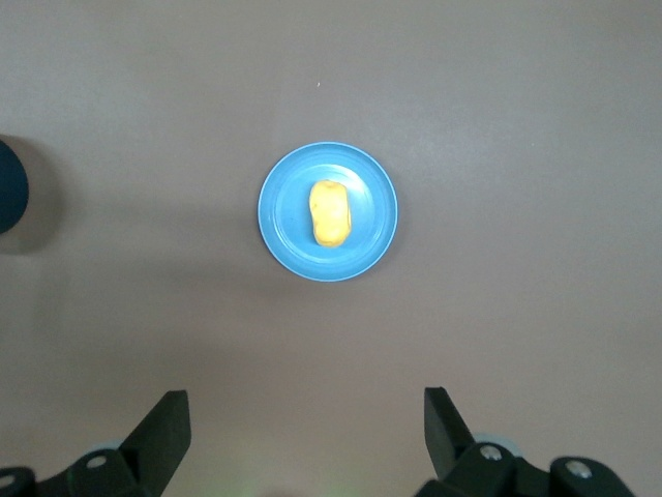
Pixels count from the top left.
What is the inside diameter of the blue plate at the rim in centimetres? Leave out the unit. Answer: 18.2
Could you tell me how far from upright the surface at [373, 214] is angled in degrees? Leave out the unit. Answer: 79
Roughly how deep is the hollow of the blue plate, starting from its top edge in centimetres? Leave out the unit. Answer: 1.4
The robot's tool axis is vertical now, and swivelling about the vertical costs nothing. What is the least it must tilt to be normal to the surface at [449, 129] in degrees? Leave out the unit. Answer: 0
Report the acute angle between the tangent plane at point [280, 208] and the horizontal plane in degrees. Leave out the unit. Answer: 15
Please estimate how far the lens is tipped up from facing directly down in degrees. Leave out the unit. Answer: 10
